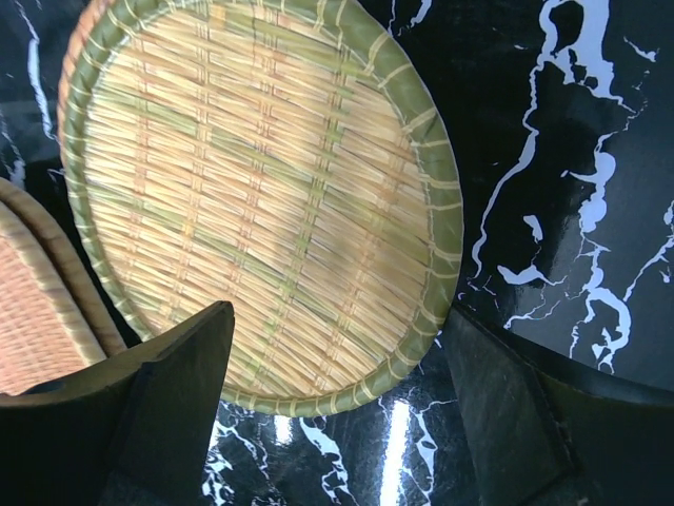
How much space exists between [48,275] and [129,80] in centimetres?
11.3

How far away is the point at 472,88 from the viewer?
0.146 metres

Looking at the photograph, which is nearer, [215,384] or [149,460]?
[149,460]

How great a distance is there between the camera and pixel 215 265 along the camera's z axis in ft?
0.619

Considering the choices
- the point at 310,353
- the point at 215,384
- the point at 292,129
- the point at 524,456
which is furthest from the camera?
the point at 310,353

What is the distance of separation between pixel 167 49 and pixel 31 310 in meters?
0.195

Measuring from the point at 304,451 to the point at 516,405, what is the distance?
0.639 feet

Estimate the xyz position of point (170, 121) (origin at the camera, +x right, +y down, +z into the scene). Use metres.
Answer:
(-0.070, -0.056, 0.168)

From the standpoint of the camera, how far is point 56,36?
7.83 inches

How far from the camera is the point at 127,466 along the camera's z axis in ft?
0.248

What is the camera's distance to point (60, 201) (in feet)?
0.795

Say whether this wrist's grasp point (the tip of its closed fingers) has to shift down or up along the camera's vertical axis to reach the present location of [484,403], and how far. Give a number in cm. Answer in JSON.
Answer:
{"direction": "down", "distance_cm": 1.8}

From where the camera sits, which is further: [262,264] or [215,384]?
[262,264]

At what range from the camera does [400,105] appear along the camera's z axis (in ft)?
0.408

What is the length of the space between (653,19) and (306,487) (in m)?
0.285

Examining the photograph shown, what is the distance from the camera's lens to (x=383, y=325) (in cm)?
15.6

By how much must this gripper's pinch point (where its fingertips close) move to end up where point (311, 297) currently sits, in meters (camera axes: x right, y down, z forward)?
(-0.011, -0.003, 0.024)

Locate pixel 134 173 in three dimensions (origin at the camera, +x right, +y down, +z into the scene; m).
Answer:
(-0.093, -0.038, 0.183)

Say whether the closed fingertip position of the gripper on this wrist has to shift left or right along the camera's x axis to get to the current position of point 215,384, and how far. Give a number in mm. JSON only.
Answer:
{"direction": "left", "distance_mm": 37}

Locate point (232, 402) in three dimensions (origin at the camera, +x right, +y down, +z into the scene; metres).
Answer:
(-0.052, 0.069, 0.195)

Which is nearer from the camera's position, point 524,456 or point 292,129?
point 524,456

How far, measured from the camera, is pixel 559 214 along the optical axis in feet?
0.497

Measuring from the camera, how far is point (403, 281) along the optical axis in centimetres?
14.7

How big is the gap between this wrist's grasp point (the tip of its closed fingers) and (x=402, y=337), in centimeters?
2.6

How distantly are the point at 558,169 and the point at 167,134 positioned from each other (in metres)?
0.153

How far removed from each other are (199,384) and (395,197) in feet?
0.275

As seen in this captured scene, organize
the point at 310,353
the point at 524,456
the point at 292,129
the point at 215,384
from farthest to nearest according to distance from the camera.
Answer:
the point at 310,353 → the point at 292,129 → the point at 215,384 → the point at 524,456
